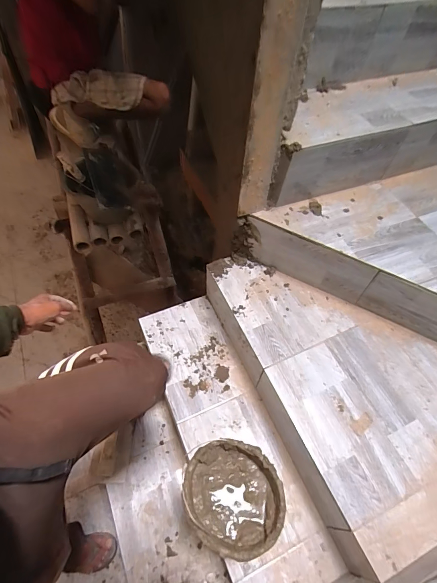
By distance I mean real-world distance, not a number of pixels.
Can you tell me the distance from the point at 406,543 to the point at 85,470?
40.91 inches

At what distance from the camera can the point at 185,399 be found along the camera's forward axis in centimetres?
100.9

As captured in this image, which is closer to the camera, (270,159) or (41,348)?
(270,159)

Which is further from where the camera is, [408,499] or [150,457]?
[150,457]

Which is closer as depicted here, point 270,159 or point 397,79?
point 270,159

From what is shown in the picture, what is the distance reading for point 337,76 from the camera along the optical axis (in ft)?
3.291

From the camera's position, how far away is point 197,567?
921 millimetres

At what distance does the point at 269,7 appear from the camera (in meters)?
0.552

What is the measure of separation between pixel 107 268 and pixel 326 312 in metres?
1.187

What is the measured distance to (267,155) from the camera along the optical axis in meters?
0.816

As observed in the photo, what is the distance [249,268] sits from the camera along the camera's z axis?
1.074 meters

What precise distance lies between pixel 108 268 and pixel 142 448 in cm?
95.3

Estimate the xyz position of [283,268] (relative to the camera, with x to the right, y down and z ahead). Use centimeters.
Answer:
(21.5, -7.7, 105.0)

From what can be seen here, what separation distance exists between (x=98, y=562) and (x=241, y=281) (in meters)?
1.037

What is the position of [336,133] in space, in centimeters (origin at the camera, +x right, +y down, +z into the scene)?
(31.5, -42.2, 85.2)

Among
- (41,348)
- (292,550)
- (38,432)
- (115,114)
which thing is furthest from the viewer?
(41,348)

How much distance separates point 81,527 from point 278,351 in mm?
905

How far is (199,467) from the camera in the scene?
78.7 centimetres

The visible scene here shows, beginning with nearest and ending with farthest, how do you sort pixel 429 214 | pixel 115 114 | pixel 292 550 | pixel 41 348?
1. pixel 292 550
2. pixel 429 214
3. pixel 115 114
4. pixel 41 348

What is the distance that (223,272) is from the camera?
106.3 cm

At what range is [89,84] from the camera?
1174mm

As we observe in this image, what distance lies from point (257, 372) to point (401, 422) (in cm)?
41.7

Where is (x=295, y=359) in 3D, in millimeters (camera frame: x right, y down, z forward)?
(218, 194, 905)
